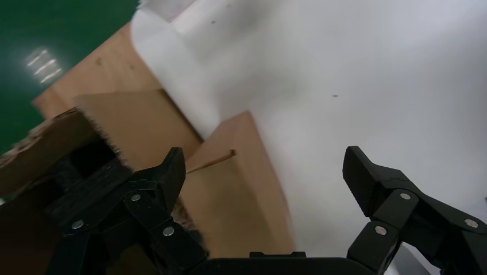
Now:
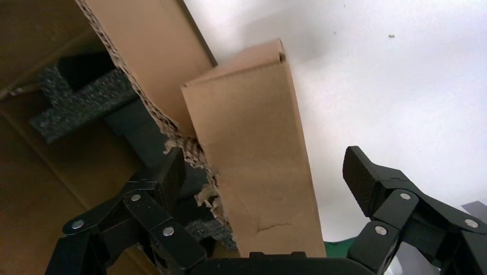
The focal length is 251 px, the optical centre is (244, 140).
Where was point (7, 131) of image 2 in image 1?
[24, 222]
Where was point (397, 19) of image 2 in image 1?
[336, 81]
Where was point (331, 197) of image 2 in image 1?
[322, 236]
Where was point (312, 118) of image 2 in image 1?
[289, 168]
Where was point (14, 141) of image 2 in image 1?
[30, 230]
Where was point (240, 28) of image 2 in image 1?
[215, 106]
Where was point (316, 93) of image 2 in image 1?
[287, 146]
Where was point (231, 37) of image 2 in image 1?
[209, 114]
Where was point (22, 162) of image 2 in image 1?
[37, 248]
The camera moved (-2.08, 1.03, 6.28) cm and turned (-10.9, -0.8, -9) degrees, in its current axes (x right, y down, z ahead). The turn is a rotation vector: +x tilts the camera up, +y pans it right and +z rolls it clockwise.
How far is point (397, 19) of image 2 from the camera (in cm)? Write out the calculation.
In image 1: (336, 81)
Lens distortion: small
Corrected for the turn = (336, 81) rotated by (10.9, 0.8, 9) degrees = (358, 44)
Disparity in x = 358 − 397 = -39 px
Pixels from centre = 358 − 244 = 114 px
Depth = (focal length × move right − pixels from centre × move ahead) ÷ disparity = (251 × (-2.08) − 114 × 6.28) ÷ (-39) = (-522.08 − 715.92) ÷ (-39) = -1238 ÷ (-39) = 31.7 cm
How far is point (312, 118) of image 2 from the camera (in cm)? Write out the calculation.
In image 1: (289, 168)
Lens distortion: small
Corrected for the turn = (289, 168) rotated by (10.9, 0.8, 9) degrees = (291, 127)
Disparity in x = 291 − 312 = -21 px
Pixels from centre = 291 − 244 = 47 px
Depth = (focal length × move right − pixels from centre × move ahead) ÷ disparity = (251 × (-2.08) − 47 × 6.28) ÷ (-21) = (-522.08 − 295.16) ÷ (-21) = -817.24 ÷ (-21) = 38.9 cm
